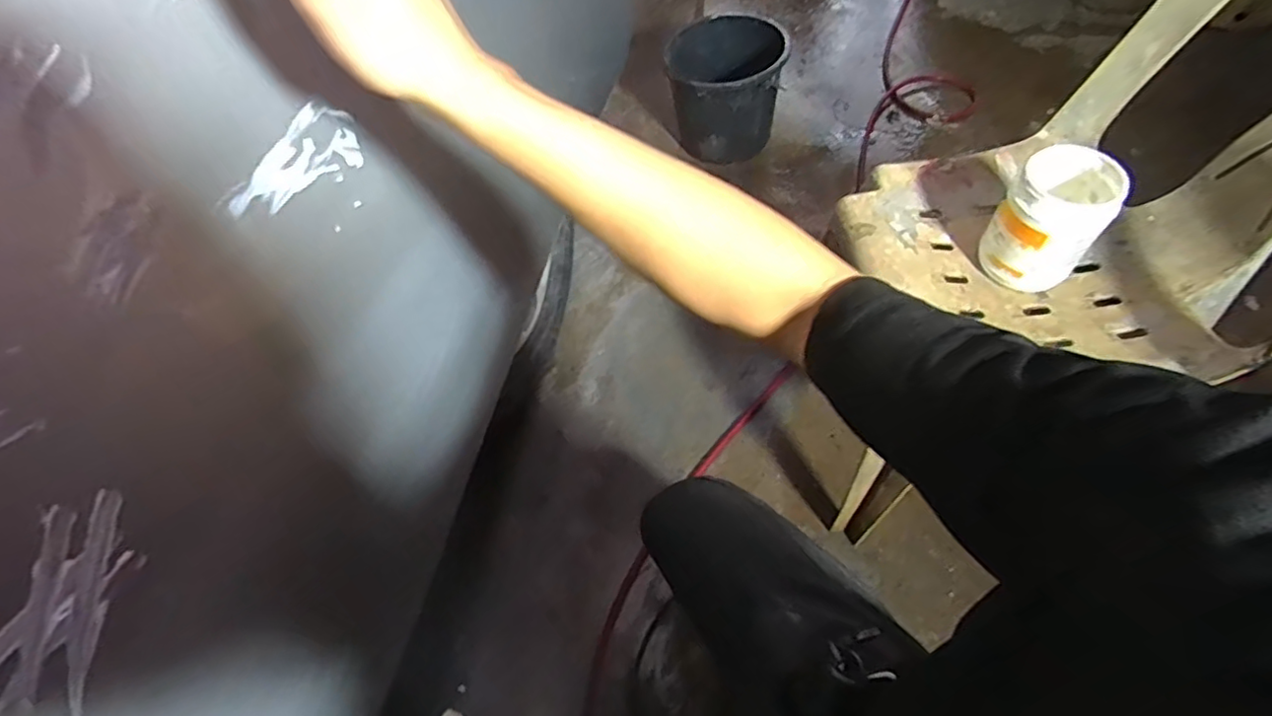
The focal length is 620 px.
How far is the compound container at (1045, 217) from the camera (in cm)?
67.5
